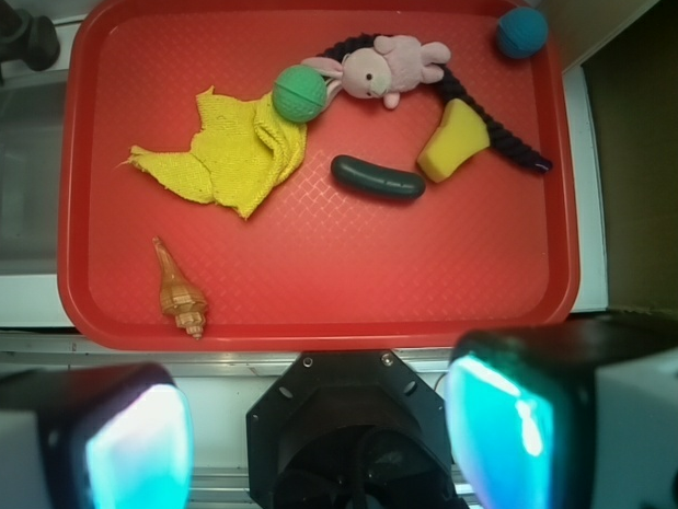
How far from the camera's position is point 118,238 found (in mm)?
274

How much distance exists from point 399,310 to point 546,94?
8.54 inches

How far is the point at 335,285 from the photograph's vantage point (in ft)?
0.933

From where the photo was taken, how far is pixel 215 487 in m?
0.268

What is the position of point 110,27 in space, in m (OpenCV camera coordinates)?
(-0.194, -0.194, 0.281)

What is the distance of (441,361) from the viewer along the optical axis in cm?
28.5

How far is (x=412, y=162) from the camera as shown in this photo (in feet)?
0.960

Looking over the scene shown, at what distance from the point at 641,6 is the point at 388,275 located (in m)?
0.255

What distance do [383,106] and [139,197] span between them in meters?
0.209

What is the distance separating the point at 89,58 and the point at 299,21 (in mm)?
179

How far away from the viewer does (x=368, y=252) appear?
0.287 metres

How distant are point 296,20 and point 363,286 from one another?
227mm

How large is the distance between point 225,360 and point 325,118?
0.679ft

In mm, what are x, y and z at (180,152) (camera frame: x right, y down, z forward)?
(-126, -81, 280)

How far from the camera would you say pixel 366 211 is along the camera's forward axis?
28.8 centimetres

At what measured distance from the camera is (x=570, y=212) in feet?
0.938

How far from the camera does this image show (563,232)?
28.8 centimetres

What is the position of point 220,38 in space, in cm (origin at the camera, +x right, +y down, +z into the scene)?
(-9.7, -17.9, 28.7)
